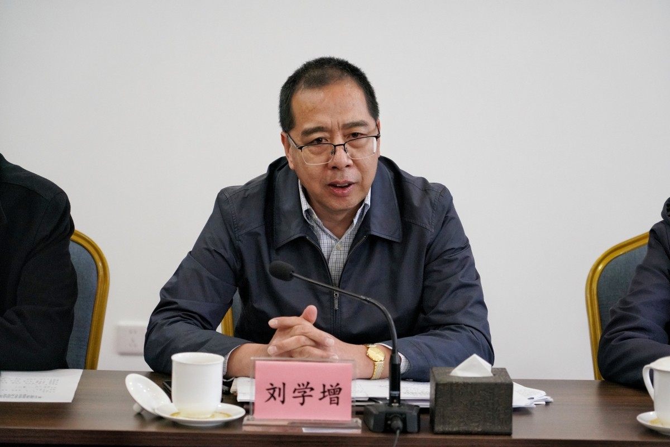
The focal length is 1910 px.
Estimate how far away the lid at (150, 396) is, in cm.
302.7
